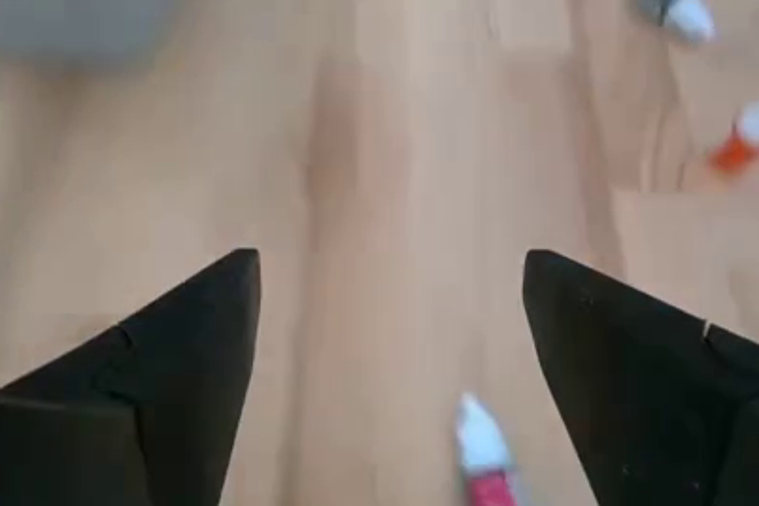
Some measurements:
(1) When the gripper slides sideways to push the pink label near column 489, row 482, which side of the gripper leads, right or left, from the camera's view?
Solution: right
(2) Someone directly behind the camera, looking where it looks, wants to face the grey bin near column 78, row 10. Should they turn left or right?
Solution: left
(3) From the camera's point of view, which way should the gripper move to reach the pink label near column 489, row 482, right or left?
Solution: right
